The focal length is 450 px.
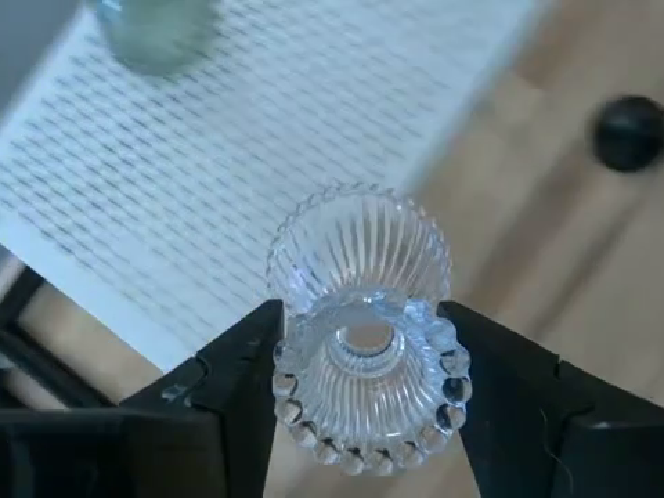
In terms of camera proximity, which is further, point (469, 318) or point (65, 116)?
point (65, 116)

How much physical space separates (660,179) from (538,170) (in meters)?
0.106

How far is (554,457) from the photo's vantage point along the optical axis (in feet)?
0.203

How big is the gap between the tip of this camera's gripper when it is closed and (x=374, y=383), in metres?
0.017

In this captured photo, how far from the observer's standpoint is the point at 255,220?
0.838 feet

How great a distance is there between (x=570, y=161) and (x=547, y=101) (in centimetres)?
5.8

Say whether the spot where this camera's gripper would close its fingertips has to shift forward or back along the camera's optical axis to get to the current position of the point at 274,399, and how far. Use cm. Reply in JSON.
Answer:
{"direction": "back", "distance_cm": 1.8}

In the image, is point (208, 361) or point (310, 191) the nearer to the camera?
point (208, 361)

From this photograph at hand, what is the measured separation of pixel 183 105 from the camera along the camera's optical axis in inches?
10.27

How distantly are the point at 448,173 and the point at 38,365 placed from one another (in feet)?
1.364

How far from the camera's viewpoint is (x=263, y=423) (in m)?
0.085

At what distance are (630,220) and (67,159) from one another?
17.48 inches

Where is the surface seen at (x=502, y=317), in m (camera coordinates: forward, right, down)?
(0.400, 0.151, 0.061)

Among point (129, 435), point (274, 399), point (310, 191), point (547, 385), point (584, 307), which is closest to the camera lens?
point (129, 435)

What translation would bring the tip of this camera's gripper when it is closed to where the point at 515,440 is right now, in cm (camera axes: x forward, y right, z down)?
(-3.8, 2.2, 1.0)

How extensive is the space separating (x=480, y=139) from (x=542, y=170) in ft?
0.204

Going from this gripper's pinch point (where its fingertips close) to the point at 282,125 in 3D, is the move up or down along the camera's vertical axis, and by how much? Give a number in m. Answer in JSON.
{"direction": "up", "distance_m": 0.092}

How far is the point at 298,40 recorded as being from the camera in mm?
261

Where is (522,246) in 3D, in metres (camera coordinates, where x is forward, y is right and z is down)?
(0.402, 0.169, -0.002)

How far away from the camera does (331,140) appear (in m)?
0.257

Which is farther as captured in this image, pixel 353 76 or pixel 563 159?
pixel 563 159

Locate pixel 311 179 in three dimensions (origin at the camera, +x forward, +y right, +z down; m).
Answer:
(0.256, -0.011, -0.040)

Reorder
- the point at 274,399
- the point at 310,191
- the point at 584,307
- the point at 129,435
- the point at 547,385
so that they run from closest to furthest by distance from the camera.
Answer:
1. the point at 129,435
2. the point at 547,385
3. the point at 274,399
4. the point at 310,191
5. the point at 584,307

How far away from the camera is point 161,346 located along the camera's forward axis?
0.253 meters

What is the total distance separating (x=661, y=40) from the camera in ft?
1.336

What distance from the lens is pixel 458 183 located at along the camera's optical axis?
40.8 centimetres

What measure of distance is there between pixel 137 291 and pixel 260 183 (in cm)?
9.4
